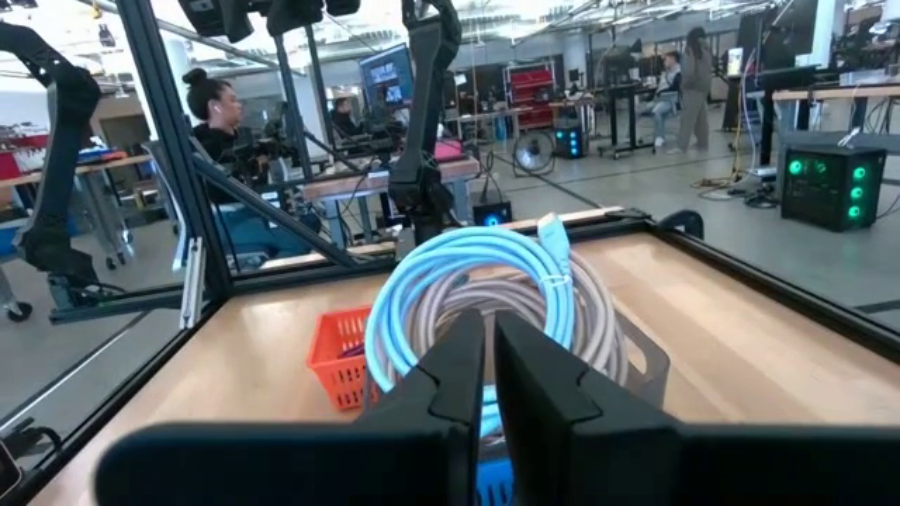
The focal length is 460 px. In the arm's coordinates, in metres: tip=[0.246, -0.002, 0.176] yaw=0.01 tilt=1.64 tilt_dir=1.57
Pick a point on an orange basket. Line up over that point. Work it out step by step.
Orange basket: pixel (339, 370)
Spot straight below the gripper: below the picture
Error right in the picture ~ -0.129 m
Error up in the picture ~ 0.248 m
Picture right, in the arm's axes = (cos(yaw), sin(yaw)) = (cos(0.01), sin(0.01)) = (1.000, 0.010)
Picture up, in the arm's axes = (-sin(yaw), cos(yaw)) = (-0.010, 1.000)
Move = error right * picture right + error up * picture up = -0.129 * (1.000, 0.010) + 0.248 * (-0.010, 1.000) = (-0.131, 0.247) m
Target = tip + move = (0.246, -0.002) + (-0.131, 0.247) = (0.115, 0.245) m
Length of the move = sqrt((-0.131)**2 + 0.247**2) = 0.280 m
Lined up before the move (within 0.02 m)? 0.280 >= 0.02, so no
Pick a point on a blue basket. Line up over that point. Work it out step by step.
Blue basket: pixel (495, 471)
Spot straight below the gripper: below the picture
Error right in the picture ~ -0.006 m
Error up in the picture ~ 0.119 m
Picture right, in the arm's axes = (cos(yaw), sin(yaw)) = (cos(0.01), sin(0.01)) = (1.000, 0.010)
Picture up, in the arm's axes = (-sin(yaw), cos(yaw)) = (-0.010, 1.000)
Move = error right * picture right + error up * picture up = -0.006 * (1.000, 0.010) + 0.119 * (-0.010, 1.000) = (-0.007, 0.119) m
Target = tip + move = (0.246, -0.002) + (-0.007, 0.119) = (0.239, 0.117) m
Length of the move = sqrt((-0.007)**2 + 0.119**2) = 0.119 m
Lined up before the move (within 0.02 m)? 0.119 >= 0.02, so no
